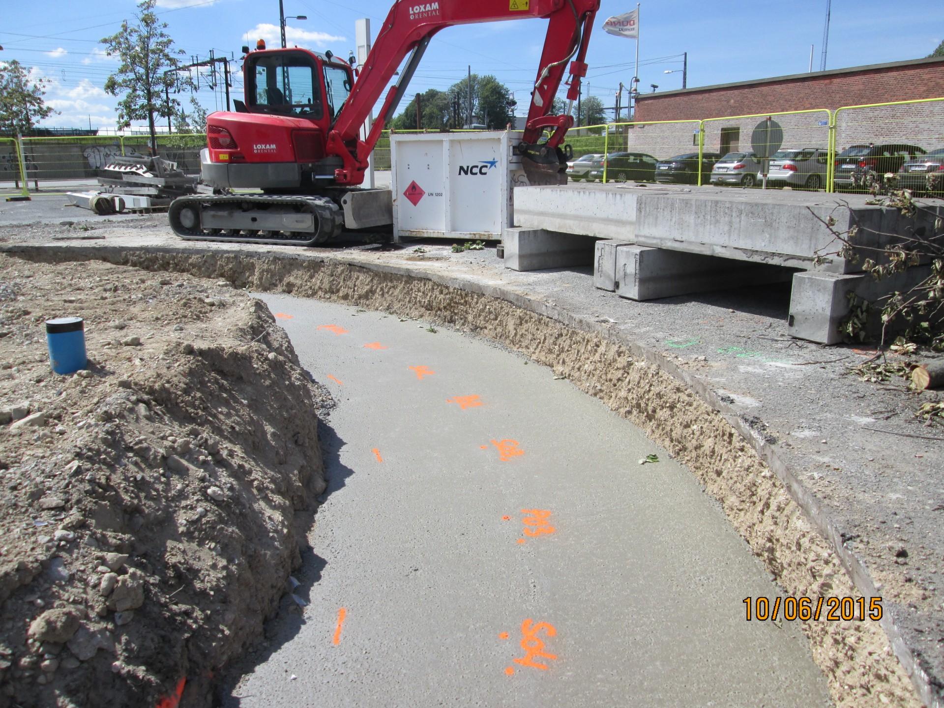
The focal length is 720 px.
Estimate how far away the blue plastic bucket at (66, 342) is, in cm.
405.5
